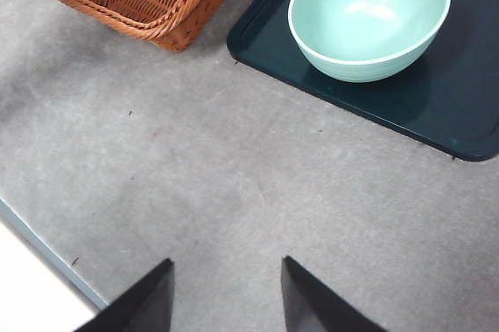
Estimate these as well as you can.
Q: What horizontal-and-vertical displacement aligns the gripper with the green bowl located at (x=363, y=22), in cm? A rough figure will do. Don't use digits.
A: Thirteen centimetres right, seven centimetres up
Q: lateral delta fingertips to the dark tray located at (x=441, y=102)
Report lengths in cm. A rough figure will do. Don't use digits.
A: Seventeen centimetres right
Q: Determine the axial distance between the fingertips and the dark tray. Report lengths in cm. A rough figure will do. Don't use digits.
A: Twenty-one centimetres
